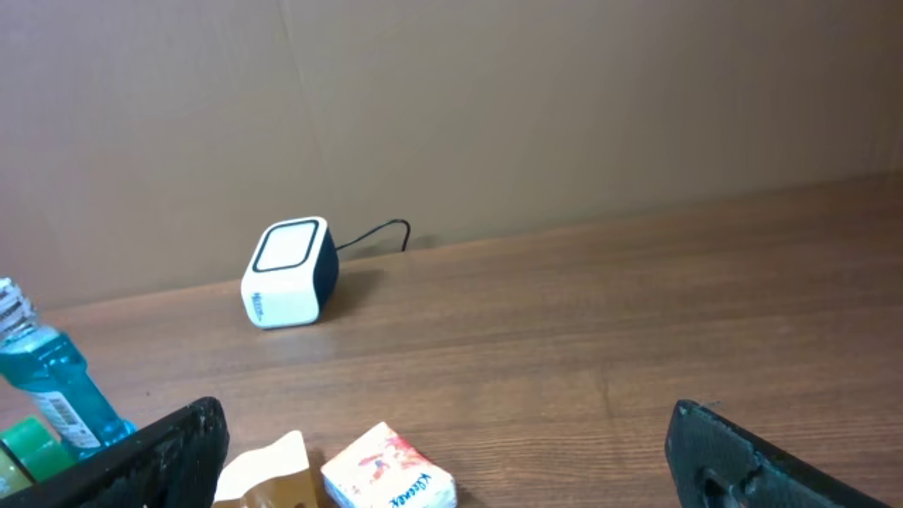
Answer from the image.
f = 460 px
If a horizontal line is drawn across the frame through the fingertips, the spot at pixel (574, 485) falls below it.
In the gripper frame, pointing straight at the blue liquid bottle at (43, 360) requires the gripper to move down.
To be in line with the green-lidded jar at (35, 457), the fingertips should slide 296 mm to the left.
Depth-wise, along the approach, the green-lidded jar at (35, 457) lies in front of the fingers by 162 mm.
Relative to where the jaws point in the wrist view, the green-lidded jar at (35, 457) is 198 mm down.
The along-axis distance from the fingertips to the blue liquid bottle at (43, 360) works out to 175 mm.
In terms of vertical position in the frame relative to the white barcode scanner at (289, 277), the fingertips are further down.
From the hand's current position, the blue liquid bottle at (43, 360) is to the left.
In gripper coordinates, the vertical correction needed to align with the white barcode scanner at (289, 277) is 162 mm down.
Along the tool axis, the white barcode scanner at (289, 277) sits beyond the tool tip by 374 mm.
